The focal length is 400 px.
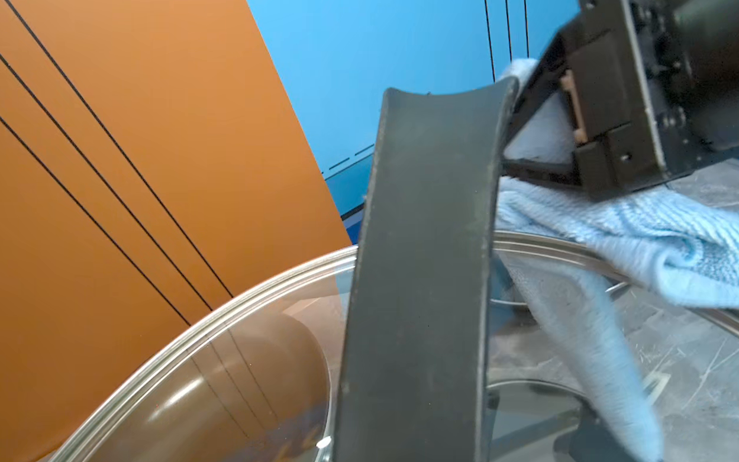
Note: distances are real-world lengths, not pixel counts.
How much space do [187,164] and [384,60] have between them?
294 millimetres

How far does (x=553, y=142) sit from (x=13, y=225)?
0.57 m

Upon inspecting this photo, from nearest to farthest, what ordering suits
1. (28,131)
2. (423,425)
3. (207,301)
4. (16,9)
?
(423,425)
(16,9)
(28,131)
(207,301)

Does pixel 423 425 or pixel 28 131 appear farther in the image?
pixel 28 131

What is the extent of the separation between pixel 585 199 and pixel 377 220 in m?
0.12

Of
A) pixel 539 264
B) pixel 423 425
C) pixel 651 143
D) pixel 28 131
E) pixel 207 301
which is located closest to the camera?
pixel 423 425

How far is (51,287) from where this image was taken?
1.727 feet

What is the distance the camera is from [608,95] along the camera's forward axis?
137 millimetres

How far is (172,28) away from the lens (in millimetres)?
471

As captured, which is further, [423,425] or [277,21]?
[277,21]

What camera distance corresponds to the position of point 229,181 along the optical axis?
0.56 meters

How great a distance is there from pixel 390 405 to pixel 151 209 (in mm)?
543

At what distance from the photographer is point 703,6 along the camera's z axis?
0.424 feet

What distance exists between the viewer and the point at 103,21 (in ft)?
1.47

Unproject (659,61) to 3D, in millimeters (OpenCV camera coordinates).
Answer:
(105, -57, 140)

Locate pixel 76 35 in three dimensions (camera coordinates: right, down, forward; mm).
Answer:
(-292, -181, 444)

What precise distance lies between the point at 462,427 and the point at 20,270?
612 mm

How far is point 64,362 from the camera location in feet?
1.87

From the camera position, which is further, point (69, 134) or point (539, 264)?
point (69, 134)

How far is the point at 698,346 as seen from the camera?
0.39m

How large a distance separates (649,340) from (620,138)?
38.3 centimetres

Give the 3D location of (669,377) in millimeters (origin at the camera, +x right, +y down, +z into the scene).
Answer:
(312, 142, 375)

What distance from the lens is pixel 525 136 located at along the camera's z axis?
18.8 cm
